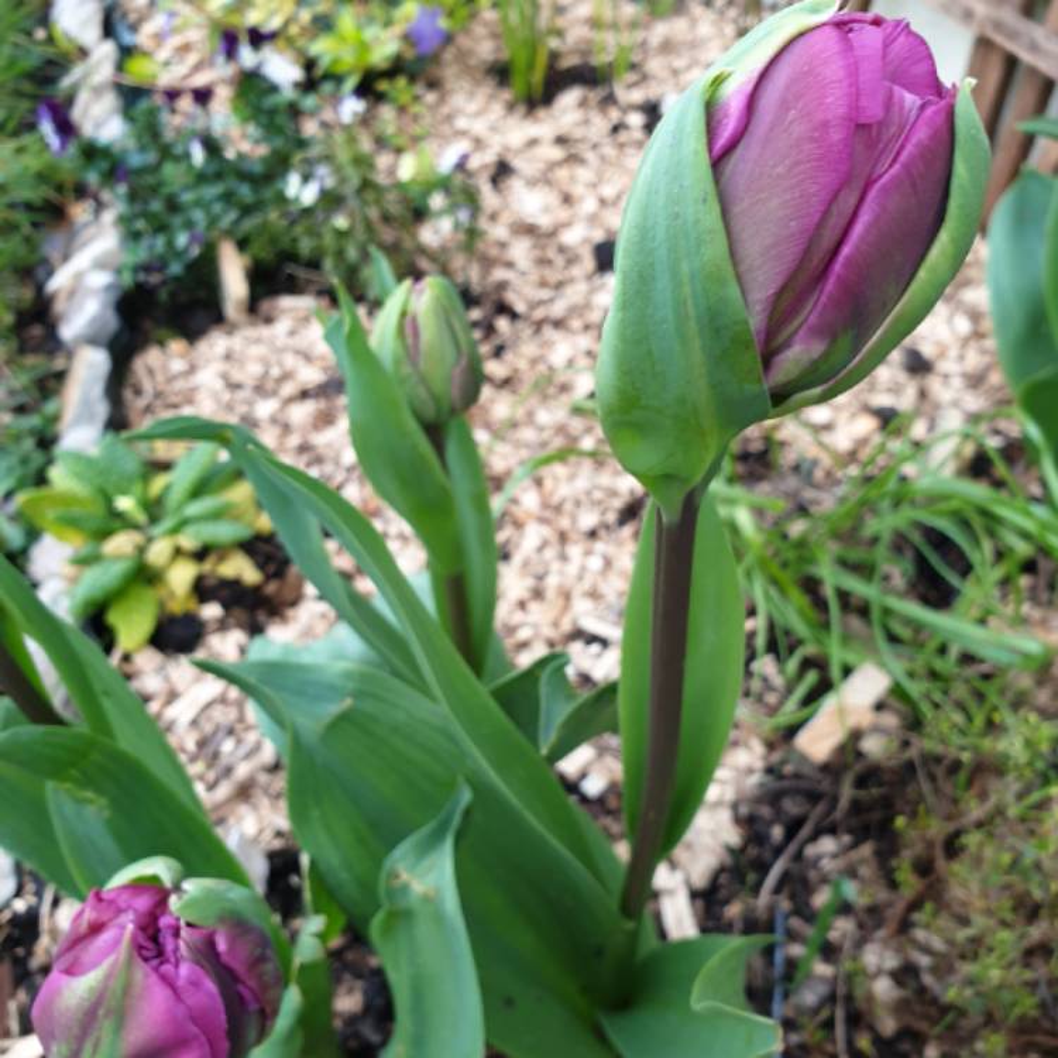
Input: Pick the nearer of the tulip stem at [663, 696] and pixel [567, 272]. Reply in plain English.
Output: The nearer one is the tulip stem at [663, 696].
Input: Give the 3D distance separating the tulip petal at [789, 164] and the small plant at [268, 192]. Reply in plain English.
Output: They're about 71.3 cm apart.
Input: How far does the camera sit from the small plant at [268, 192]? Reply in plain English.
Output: 95.0 cm.
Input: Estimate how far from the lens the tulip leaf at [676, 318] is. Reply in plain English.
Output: 28.2 cm from the camera.
